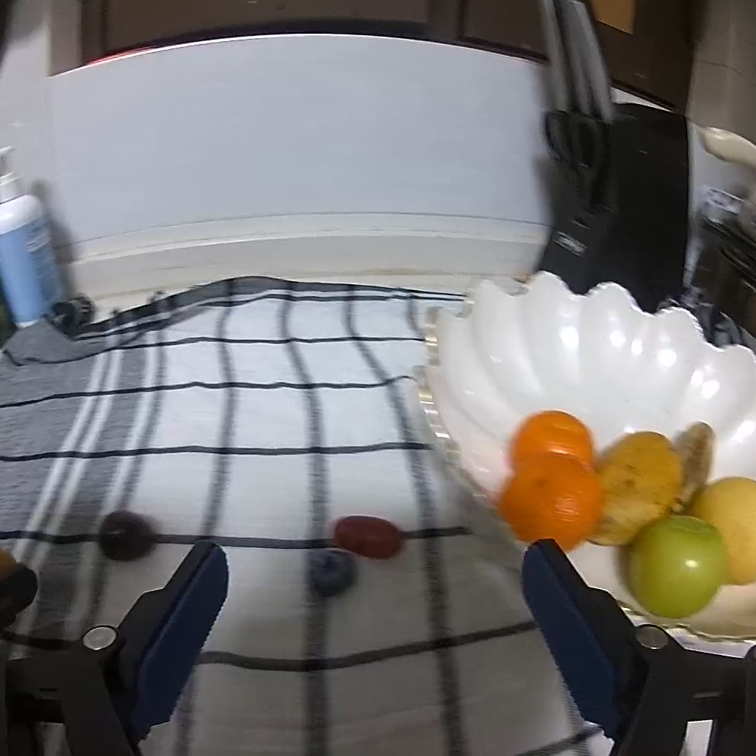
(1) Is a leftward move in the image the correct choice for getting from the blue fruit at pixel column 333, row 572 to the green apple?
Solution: no
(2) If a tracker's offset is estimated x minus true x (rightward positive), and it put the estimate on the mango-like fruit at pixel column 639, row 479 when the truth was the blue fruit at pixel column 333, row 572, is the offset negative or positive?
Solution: positive
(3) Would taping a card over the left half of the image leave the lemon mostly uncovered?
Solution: yes
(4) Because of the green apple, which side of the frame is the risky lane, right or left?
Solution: right
